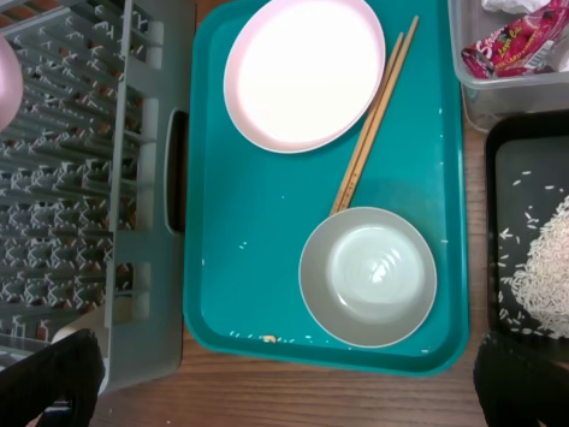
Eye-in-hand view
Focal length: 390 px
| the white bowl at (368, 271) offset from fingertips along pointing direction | 24.7 cm |
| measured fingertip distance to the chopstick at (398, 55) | 36.7 cm |
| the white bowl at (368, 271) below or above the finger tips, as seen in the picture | Above |
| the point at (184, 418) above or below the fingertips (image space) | Below |
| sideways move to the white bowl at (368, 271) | Right: 7.7 cm |
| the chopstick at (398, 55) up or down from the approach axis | Up |
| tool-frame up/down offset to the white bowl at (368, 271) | Down: 14.0 cm |
